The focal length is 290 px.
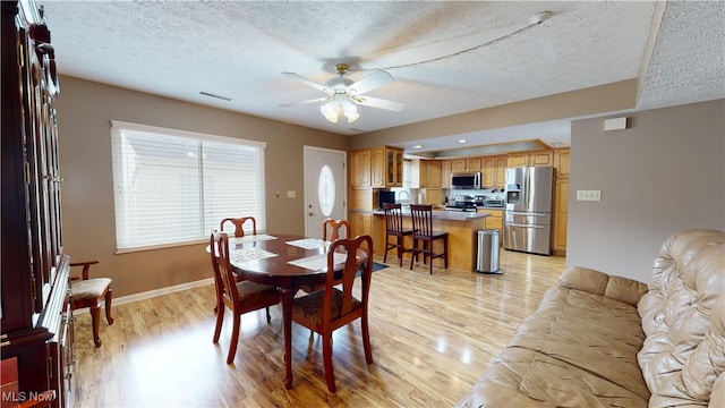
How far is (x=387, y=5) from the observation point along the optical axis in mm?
1686

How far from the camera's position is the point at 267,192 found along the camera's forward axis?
4.39 meters

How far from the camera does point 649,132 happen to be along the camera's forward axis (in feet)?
9.72

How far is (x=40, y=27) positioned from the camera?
46.9 inches

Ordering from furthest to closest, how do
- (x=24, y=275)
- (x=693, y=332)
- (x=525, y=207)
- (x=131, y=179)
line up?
(x=525, y=207)
(x=131, y=179)
(x=693, y=332)
(x=24, y=275)

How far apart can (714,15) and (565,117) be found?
2.02 meters

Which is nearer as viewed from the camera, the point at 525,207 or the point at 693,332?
the point at 693,332

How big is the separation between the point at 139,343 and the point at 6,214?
81.7 inches

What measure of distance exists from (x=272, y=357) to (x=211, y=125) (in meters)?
3.01

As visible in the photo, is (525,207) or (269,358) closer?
(269,358)

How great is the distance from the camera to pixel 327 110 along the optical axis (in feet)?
8.12

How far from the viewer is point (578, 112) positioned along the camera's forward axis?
10.3 feet

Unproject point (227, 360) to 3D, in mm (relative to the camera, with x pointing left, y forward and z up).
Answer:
(984, 2080, -1140)

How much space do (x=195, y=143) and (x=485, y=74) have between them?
346cm

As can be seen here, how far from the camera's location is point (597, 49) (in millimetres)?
2213

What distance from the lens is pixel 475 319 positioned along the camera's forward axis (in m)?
2.77

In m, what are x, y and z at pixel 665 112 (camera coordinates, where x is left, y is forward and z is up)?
(-3.05, 2.88, 0.92)

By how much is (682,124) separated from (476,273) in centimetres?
273

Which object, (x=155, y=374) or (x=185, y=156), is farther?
(x=185, y=156)

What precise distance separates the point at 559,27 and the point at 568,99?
1.58 meters

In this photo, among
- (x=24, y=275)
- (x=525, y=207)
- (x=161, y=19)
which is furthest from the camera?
(x=525, y=207)

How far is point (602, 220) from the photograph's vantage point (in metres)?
3.28

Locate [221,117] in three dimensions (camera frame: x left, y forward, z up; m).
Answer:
(1.89, 3.84, 1.16)
